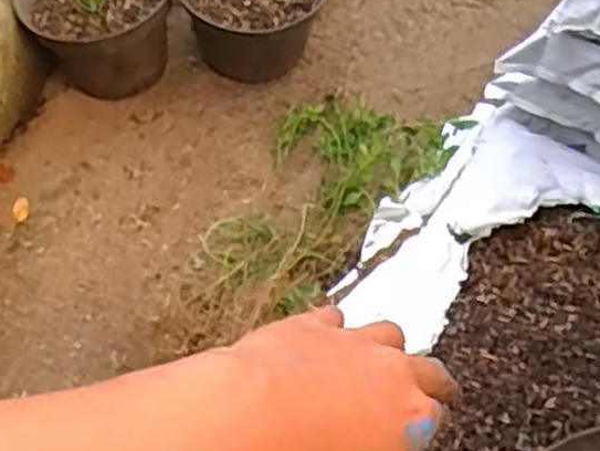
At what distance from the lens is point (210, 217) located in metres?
0.778

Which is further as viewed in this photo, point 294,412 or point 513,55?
point 513,55

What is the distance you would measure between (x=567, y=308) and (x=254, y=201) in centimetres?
29.3

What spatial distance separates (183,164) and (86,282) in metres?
0.144

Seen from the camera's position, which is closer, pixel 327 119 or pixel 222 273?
pixel 222 273

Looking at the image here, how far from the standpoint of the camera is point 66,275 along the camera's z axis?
0.753 m

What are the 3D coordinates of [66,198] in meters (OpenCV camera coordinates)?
(-0.216, -0.025, 0.783)

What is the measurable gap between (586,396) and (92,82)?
513 mm

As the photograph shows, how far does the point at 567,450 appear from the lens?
474 mm

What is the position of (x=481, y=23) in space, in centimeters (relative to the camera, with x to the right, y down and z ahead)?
(19.0, -21.2, 88.8)

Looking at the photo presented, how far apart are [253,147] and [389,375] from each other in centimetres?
46.9

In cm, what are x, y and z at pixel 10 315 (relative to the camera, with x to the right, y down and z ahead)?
(-25.0, 7.8, 73.1)

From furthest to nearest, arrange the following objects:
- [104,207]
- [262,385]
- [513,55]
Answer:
[104,207] → [513,55] → [262,385]

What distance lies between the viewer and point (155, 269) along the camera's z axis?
759 millimetres

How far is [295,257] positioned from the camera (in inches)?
27.74

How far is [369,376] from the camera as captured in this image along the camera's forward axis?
1.198ft

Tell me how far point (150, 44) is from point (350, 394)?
0.526 metres

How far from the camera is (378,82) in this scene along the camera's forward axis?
2.798 ft

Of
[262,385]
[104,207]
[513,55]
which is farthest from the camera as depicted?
[104,207]

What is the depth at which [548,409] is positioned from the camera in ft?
1.982

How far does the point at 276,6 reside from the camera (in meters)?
0.771

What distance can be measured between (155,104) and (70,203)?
5.16 inches
